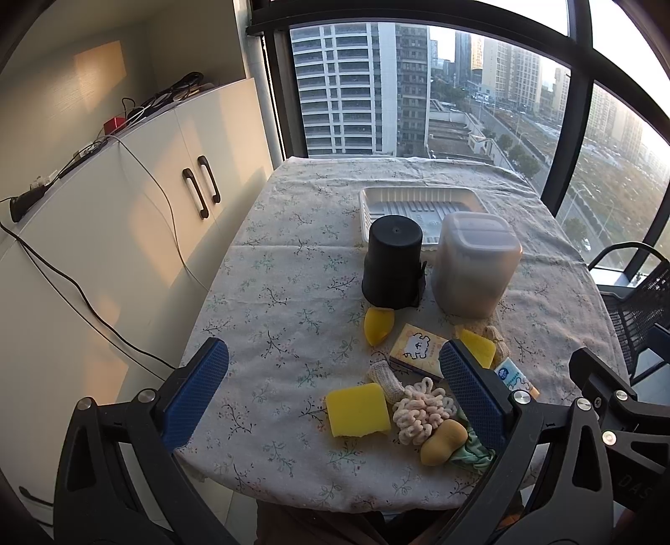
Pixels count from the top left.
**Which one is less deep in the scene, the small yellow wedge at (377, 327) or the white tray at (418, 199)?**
The small yellow wedge.

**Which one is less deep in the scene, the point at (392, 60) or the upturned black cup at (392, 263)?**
The upturned black cup at (392, 263).

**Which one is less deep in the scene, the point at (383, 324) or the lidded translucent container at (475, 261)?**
The lidded translucent container at (475, 261).

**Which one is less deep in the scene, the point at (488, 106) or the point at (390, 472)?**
The point at (390, 472).

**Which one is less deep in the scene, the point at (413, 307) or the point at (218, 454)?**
The point at (218, 454).

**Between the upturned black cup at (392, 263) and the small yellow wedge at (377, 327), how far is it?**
8.3 cm.

